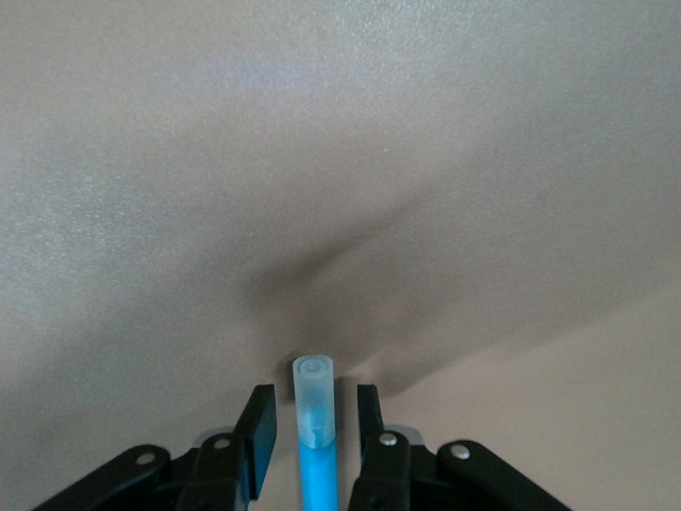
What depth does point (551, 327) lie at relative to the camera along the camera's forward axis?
166 mm

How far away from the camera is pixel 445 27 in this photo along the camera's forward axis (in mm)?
126

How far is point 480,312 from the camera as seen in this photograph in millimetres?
161

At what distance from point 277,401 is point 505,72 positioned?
146mm

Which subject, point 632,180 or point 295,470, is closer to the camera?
point 632,180

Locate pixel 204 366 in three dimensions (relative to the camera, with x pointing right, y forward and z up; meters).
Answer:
(-0.053, 0.159, -0.042)

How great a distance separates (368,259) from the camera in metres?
0.15

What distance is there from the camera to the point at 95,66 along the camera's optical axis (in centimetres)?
12.2

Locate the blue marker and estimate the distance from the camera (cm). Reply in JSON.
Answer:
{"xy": [316, 468], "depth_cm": 15.6}

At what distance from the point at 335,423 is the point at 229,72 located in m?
0.13

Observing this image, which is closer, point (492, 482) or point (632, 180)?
point (492, 482)

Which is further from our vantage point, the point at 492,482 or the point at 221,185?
the point at 221,185

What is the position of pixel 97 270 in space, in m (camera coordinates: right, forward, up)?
(-0.086, 0.143, -0.005)

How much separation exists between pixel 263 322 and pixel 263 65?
8.8 cm

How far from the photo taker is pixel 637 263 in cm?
15.9

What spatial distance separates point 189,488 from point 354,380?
0.09 m

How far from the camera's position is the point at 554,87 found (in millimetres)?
134

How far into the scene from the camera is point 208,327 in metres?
0.15
